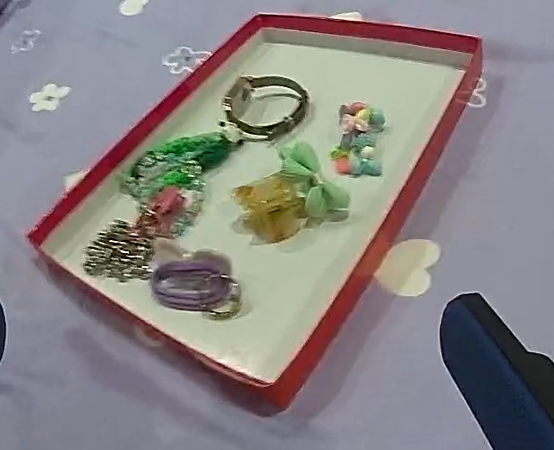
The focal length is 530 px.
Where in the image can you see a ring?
[228, 307]

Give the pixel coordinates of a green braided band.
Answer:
[181,155]

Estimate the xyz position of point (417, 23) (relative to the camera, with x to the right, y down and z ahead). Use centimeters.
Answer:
(12.1, -16.5, 41.5)

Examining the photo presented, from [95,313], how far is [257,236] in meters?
0.11

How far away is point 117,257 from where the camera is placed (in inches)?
13.19

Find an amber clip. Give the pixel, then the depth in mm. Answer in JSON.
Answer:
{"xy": [267, 211], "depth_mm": 311}

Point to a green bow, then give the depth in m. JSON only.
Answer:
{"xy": [308, 174], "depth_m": 0.305}

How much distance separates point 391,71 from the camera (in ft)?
1.31

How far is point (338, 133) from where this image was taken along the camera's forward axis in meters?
0.37

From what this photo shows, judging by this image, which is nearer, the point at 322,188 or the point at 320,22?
the point at 322,188

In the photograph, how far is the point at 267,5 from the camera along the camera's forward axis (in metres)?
0.48

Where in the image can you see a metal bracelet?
[267,106]

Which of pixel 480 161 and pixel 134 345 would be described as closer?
pixel 134 345

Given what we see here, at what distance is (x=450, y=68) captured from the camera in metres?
0.38

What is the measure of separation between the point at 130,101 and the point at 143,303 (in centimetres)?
20.9

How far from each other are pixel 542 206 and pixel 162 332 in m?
0.22

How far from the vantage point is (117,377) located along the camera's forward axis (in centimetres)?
27.3

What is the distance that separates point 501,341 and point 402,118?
0.29m

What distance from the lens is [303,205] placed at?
1.041 ft

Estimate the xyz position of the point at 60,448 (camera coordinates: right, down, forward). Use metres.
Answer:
(-0.105, 0.118, 0.239)

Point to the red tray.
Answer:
[416,155]

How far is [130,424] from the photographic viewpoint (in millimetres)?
248

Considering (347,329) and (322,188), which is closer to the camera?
(347,329)
